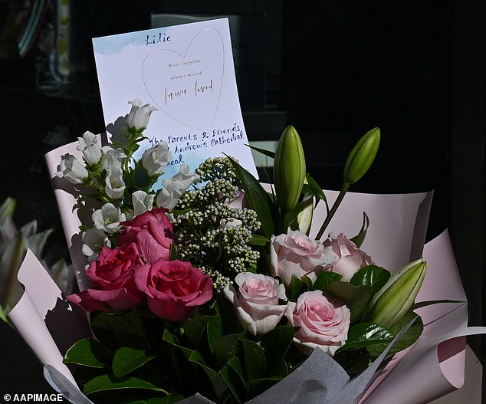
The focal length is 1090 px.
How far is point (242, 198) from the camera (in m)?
1.023
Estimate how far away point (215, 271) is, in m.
0.936
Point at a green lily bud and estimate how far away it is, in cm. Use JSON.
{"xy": [289, 169], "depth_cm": 99.4}
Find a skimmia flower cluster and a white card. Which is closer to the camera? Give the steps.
Skimmia flower cluster: at (216, 225), depth ~ 93.8 cm
White card: at (177, 89), depth ~ 109.2 cm
Depths: 93.8 < 109.2
Closer: skimmia flower cluster
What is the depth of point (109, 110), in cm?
106.5
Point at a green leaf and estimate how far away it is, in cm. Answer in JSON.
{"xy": [118, 384], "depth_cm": 91.8}
